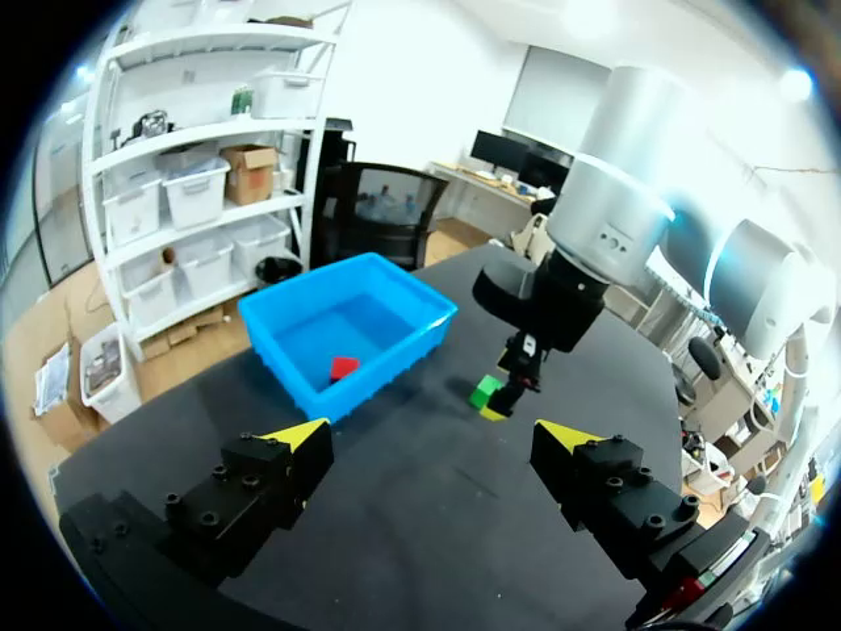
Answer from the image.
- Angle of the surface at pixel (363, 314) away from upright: 89°
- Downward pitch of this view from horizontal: 37°
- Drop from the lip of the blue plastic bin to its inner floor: 69 millimetres
